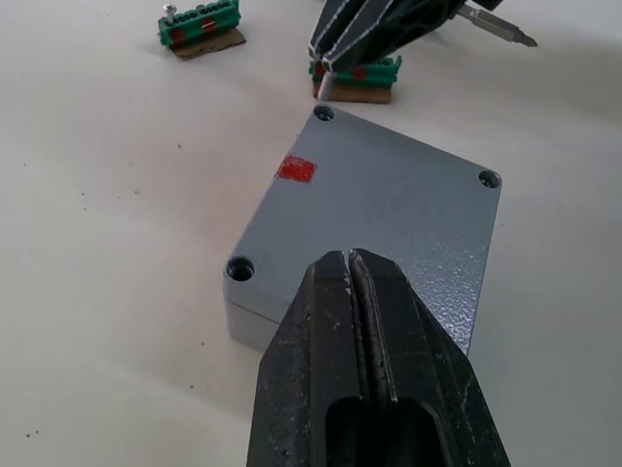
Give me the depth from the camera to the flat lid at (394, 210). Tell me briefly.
I'd estimate 143 mm.
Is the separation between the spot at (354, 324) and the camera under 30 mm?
nope
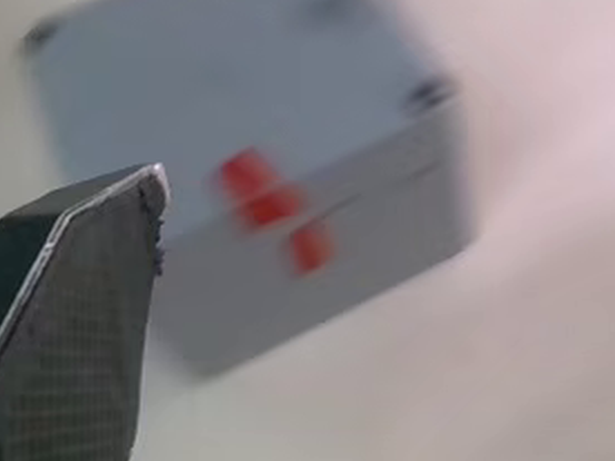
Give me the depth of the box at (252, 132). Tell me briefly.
I'd estimate 171 mm.
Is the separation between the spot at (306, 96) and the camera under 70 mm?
nope
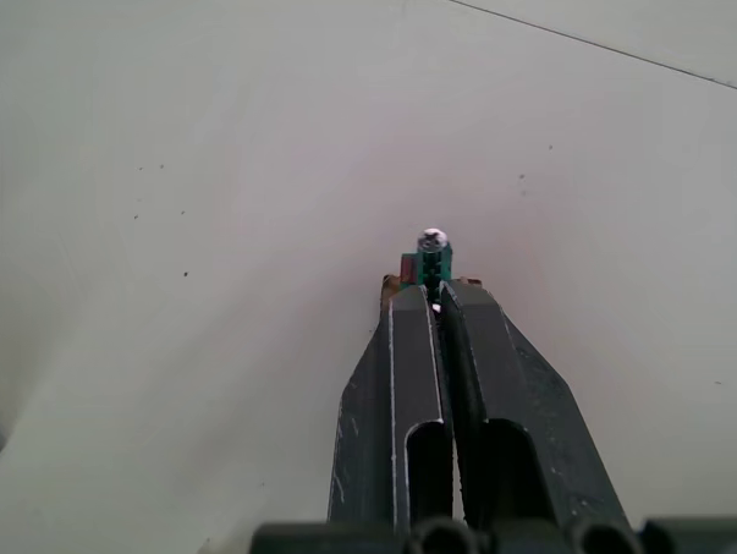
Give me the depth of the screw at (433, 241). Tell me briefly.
I'd estimate 103 mm.
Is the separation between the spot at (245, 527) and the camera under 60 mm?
nope
